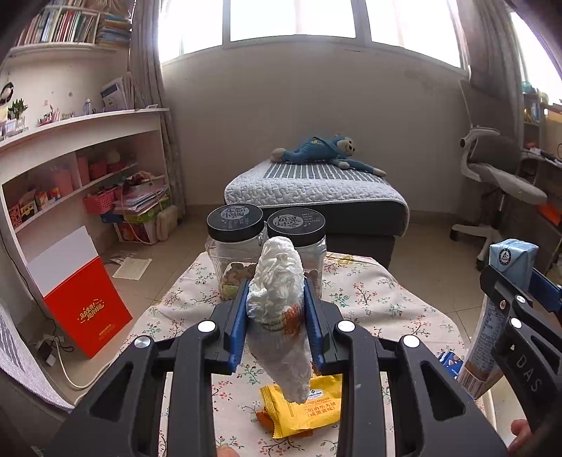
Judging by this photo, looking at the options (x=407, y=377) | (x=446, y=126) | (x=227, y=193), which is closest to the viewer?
(x=407, y=377)

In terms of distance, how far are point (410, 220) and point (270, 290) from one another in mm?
1394

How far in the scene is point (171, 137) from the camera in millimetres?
1095

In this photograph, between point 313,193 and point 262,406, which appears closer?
point 262,406

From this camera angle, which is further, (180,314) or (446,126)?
(446,126)

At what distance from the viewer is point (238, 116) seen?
1.058 meters

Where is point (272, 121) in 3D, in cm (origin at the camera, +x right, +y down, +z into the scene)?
(-2.1, -59.4, 105.4)

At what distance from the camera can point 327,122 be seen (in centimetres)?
102.0

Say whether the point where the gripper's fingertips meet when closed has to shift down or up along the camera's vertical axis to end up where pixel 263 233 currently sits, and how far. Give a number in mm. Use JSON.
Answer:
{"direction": "up", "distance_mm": 33}

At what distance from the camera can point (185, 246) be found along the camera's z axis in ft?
3.485

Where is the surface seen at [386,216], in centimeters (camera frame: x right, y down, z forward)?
(31.6, -4.9, 56.7)

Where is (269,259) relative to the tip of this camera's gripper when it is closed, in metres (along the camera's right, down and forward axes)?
(-0.003, -0.022, -0.027)

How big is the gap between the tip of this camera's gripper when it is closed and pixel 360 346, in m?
0.073

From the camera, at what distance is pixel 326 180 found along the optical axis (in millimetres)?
628

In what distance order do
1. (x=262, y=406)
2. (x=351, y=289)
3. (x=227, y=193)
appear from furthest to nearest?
(x=227, y=193), (x=351, y=289), (x=262, y=406)

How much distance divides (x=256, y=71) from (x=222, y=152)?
20.11 inches

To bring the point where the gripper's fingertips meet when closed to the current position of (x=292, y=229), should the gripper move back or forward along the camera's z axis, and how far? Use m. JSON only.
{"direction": "forward", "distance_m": 0.182}

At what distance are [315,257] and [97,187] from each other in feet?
4.192

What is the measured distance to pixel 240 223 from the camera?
0.318 m

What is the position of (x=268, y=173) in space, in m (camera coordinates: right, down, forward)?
(-0.027, -0.201, 0.720)

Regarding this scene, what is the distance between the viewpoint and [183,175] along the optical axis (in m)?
1.268

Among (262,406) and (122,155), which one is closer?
(262,406)

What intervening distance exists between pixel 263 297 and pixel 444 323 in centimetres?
40.3

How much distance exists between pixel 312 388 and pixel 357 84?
1242 mm

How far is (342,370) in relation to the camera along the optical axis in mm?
64

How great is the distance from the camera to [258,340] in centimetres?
9.4

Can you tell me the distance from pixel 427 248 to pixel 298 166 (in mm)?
798
